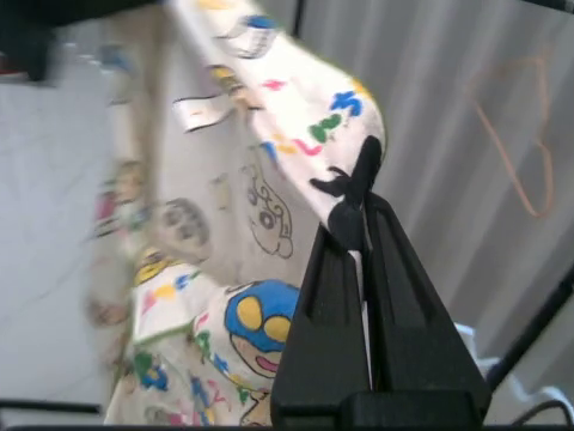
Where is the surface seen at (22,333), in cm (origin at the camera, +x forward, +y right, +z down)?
(117.3, -77.2, 34.5)

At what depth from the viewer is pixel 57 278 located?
1.358 m

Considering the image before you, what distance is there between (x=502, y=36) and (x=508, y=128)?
0.860 feet

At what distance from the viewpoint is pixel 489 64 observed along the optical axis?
42.47 inches

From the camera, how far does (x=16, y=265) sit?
1.382 meters

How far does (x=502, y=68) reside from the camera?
41.56 inches

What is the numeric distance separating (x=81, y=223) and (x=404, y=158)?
127.0 centimetres

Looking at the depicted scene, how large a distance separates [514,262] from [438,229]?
0.924 ft

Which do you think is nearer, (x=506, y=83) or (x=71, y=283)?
(x=506, y=83)

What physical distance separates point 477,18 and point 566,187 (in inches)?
21.79

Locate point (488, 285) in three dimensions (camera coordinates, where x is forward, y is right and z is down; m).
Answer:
(1.282, 0.707, 0.246)

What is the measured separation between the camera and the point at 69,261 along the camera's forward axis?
56.17 inches

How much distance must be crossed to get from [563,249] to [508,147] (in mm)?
342

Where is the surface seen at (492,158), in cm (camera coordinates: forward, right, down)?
(115.5, 64.9, -18.1)

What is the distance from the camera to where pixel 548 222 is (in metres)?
1.071

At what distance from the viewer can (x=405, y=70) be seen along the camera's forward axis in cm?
128.0

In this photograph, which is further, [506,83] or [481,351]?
[481,351]

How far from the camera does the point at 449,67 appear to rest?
46.05 inches

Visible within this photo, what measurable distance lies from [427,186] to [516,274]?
16.45 inches

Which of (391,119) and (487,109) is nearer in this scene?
(487,109)

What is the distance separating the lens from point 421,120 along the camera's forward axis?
1289 mm
